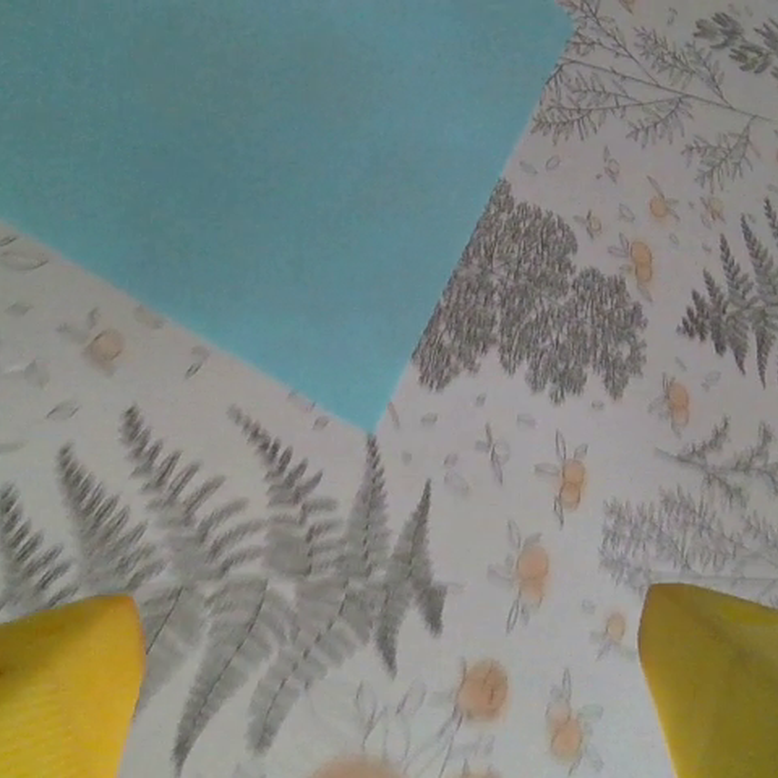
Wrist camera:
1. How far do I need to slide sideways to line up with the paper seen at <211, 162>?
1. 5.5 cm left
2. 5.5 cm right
1
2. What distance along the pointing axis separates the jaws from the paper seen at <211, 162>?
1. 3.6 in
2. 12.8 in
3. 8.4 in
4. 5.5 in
4
